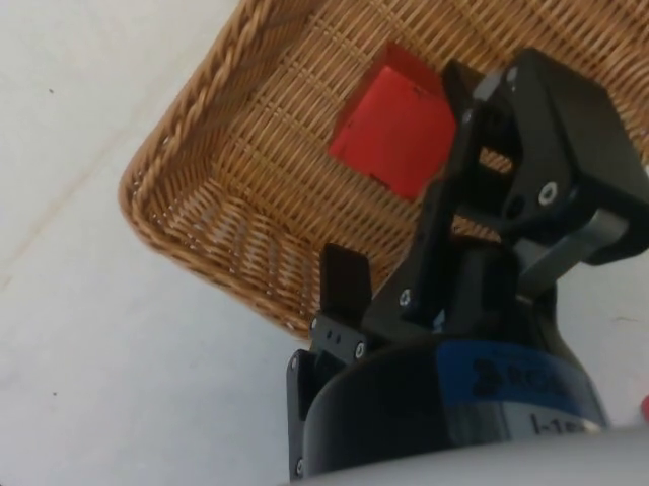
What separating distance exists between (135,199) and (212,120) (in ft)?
0.190

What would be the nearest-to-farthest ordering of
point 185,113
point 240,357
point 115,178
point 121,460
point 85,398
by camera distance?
point 185,113
point 115,178
point 240,357
point 85,398
point 121,460

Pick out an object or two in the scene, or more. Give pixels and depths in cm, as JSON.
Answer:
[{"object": "red cube", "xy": [391, 132], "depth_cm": 29.0}, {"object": "wicker basket", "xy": [194, 191], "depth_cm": 35.9}]

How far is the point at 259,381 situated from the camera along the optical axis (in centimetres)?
48.3

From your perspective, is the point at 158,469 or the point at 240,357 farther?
the point at 158,469

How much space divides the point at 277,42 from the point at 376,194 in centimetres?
10.6

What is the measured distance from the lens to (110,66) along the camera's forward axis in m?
0.356

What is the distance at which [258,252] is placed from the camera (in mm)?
370

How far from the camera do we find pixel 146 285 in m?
0.443

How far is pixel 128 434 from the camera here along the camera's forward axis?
53.8 cm

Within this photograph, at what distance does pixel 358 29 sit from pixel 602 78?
5.02 inches

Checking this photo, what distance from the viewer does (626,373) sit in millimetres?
437

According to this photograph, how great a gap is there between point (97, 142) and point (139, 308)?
5.16 inches

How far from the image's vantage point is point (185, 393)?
1.642ft

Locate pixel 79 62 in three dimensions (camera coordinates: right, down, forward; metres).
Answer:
(-0.142, -0.110, 0.357)

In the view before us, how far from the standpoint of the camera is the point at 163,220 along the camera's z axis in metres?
0.342

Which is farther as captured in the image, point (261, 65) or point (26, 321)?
point (26, 321)

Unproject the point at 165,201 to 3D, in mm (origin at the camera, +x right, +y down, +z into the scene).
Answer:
(-88, -29, 340)
